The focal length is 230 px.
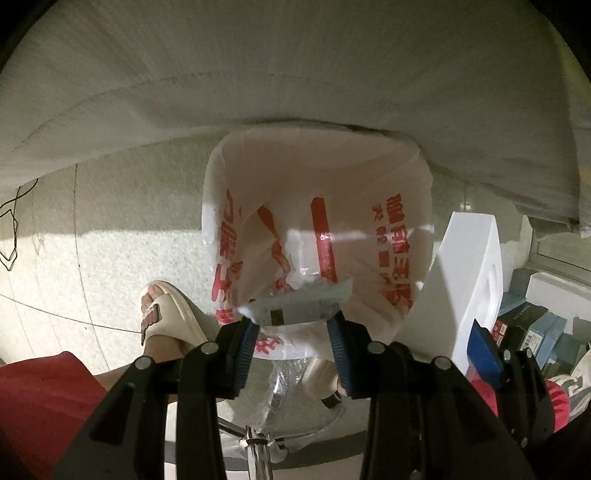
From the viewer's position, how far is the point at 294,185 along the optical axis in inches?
13.75

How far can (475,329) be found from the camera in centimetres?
9.2

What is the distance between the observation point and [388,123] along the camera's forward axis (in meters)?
0.136

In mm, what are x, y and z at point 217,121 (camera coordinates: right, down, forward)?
(-54, -91, 137)

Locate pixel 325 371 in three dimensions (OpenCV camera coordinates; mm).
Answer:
(61, 232, 380)

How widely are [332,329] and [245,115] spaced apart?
14.1 centimetres

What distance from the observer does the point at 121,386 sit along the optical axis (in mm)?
49

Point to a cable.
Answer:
(15, 241)

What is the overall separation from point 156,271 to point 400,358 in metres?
0.443

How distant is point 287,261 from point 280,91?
1.060 ft

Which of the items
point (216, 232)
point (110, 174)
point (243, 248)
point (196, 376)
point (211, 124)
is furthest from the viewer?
point (110, 174)

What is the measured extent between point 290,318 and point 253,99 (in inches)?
4.43

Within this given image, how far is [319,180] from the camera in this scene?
344 mm

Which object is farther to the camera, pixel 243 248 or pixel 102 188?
pixel 102 188

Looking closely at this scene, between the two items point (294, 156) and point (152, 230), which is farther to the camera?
point (152, 230)

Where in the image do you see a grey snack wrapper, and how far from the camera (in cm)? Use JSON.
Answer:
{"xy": [299, 307], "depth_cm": 10.1}

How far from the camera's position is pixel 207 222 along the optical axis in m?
0.175

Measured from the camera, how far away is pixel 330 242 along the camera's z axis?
409mm

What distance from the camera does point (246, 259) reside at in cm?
26.6
